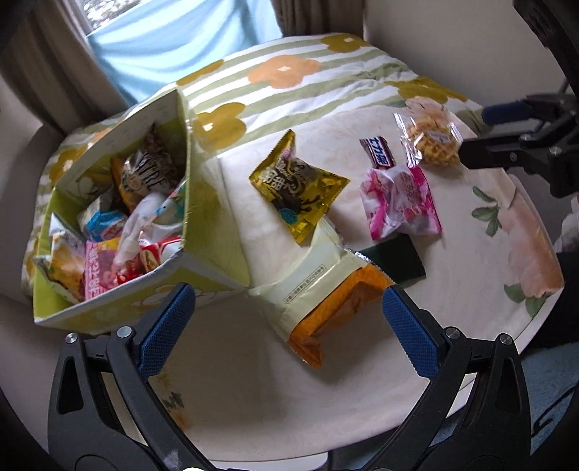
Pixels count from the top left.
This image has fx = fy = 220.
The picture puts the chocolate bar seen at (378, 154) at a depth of 26.7 centimeters.
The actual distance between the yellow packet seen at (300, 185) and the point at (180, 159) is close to 19.5 centimeters.
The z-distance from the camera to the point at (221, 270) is 17.0 centimeters.
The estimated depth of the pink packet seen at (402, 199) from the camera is 21.0 centimeters.
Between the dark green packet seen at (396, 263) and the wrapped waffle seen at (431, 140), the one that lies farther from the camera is the wrapped waffle.
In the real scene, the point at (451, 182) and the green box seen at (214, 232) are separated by 30.4 centimeters, point to point.
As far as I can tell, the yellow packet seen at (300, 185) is 23.7 centimeters from the camera.
